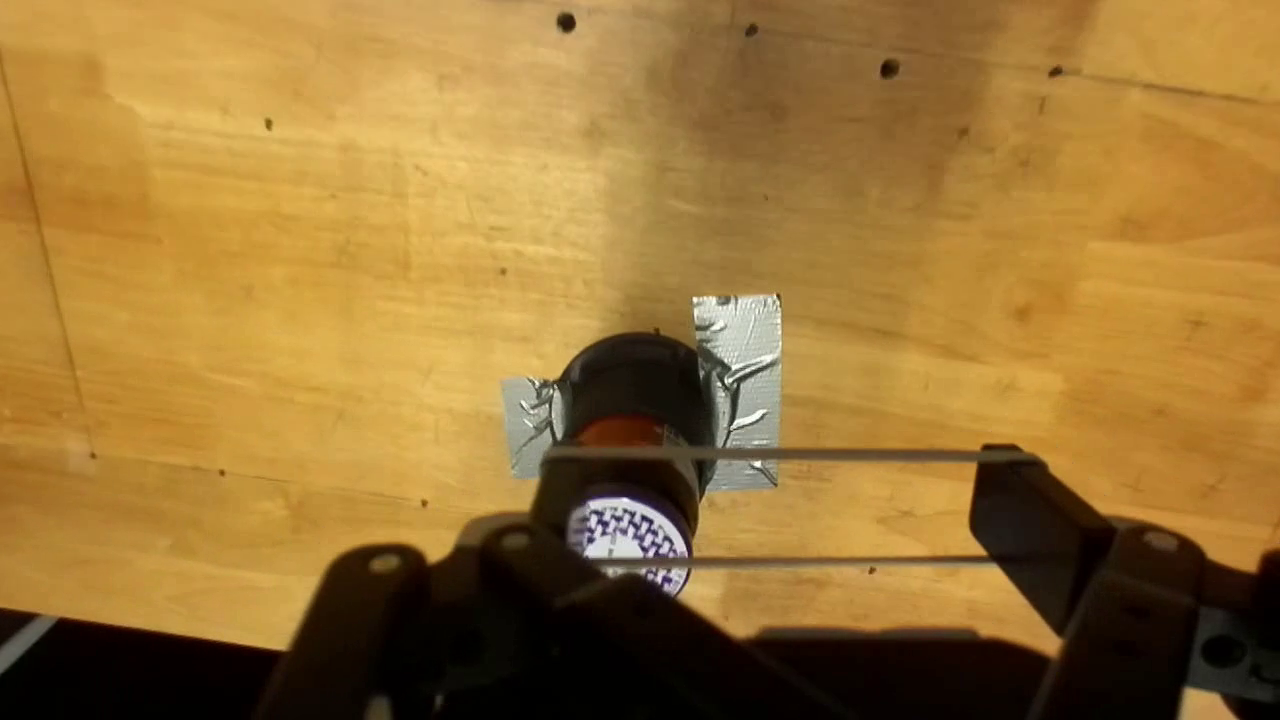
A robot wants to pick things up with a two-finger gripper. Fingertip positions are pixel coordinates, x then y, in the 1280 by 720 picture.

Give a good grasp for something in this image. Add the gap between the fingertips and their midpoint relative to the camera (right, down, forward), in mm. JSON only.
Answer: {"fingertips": [[591, 493], [717, 513]], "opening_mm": 59, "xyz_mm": [5, 65, 339]}

